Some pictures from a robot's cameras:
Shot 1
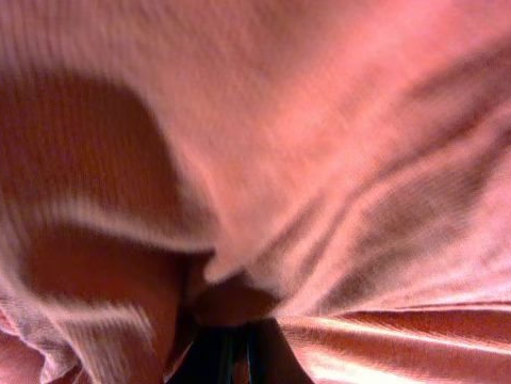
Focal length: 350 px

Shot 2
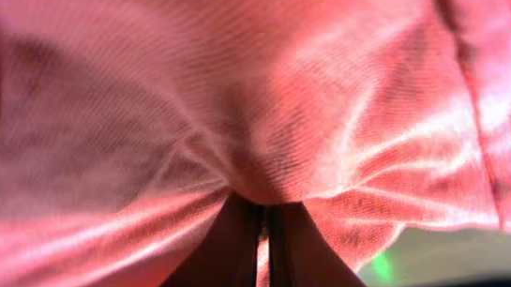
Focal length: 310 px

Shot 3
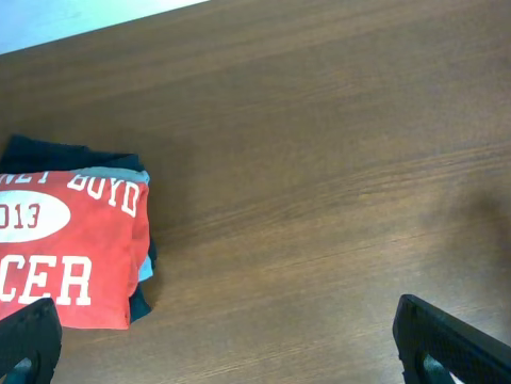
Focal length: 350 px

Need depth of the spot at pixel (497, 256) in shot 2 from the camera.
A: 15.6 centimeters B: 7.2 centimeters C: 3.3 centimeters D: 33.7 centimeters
A
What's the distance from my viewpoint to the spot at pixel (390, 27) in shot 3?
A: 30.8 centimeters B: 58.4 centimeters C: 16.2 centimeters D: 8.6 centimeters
B
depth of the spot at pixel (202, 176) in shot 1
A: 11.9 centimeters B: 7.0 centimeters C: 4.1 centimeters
B
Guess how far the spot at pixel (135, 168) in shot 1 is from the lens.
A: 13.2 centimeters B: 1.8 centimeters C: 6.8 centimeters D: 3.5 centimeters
C
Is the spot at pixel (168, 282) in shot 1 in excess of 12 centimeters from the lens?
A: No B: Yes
A
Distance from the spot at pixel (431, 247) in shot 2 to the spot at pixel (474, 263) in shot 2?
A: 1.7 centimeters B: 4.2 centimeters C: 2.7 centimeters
B
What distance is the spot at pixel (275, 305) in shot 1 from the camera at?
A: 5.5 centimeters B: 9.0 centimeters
B
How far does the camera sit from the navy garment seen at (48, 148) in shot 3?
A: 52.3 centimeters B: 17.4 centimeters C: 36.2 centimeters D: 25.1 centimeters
A
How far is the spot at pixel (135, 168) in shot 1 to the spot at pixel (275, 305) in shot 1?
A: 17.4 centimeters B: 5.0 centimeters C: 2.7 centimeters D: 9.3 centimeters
B
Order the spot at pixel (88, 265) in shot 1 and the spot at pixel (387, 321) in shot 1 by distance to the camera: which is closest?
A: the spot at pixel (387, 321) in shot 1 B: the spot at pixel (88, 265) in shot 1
B
